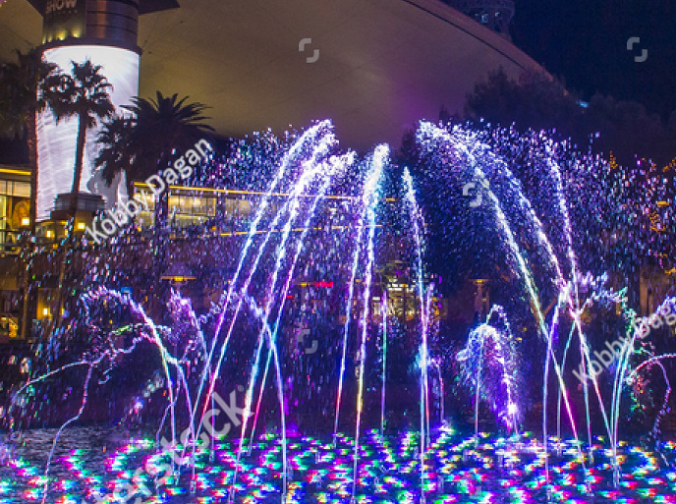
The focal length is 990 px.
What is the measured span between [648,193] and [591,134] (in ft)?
8.75

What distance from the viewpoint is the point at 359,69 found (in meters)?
56.3

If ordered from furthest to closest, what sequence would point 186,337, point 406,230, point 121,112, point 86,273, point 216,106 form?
point 216,106 → point 121,112 → point 86,273 → point 406,230 → point 186,337

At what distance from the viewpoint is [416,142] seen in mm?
28131

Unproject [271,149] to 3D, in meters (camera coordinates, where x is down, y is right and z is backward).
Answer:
(-6.37, -4.01, -62.49)

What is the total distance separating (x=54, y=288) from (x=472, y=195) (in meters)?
17.8

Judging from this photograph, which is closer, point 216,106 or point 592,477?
point 592,477

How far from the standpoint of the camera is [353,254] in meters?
33.4

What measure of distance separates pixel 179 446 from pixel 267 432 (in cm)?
188

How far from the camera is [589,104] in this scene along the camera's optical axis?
32501 millimetres

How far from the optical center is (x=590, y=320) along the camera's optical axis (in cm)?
2135

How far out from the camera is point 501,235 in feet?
82.4

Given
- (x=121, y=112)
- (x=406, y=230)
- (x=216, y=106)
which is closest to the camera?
(x=406, y=230)

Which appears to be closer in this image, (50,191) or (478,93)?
(478,93)

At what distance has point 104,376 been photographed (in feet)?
58.6

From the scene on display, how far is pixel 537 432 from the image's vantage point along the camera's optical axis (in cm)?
1314

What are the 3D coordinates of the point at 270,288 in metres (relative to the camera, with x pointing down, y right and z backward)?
(1.00, -1.81, -27.91)

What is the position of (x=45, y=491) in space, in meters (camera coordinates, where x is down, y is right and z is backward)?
(2.11, -2.55, -9.14)

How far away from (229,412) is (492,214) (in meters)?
13.1

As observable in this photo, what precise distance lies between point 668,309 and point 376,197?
957cm

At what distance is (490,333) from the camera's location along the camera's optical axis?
20.7 m

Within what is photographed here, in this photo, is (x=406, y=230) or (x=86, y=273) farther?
(x=86, y=273)

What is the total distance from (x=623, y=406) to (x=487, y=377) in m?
3.41
